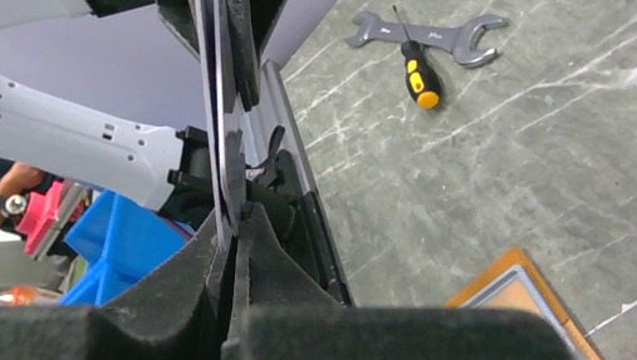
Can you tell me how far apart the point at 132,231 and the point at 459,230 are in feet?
1.420

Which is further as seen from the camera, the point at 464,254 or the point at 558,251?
the point at 464,254

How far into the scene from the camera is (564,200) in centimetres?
36.2

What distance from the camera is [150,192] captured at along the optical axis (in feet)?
1.527

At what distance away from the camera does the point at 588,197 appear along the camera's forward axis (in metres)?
0.352

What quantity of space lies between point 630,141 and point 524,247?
9.0cm

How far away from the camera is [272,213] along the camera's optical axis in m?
0.540

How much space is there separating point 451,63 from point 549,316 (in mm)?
239

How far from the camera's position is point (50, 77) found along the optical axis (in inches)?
28.09

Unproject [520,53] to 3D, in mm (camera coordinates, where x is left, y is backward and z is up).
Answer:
(-155, -434, 99)

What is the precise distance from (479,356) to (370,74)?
561mm

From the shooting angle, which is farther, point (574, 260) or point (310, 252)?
point (310, 252)

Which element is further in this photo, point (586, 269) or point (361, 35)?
point (361, 35)

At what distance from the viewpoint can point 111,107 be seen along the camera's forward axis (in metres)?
0.769

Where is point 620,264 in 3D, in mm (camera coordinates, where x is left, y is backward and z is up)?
(-166, -324, -46)

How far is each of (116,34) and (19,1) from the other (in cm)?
41.7

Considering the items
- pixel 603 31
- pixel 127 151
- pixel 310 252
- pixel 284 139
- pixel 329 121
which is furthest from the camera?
pixel 284 139

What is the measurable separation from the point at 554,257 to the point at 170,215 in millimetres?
308

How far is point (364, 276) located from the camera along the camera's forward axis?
0.471 m

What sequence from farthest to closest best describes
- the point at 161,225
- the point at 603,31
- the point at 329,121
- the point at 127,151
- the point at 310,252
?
the point at 161,225 → the point at 329,121 → the point at 310,252 → the point at 127,151 → the point at 603,31

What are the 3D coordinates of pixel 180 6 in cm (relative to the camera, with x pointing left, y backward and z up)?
(5.3, -19.9, 6.6)

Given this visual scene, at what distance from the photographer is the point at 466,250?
40.4 centimetres

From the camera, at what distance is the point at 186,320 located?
0.205 ft
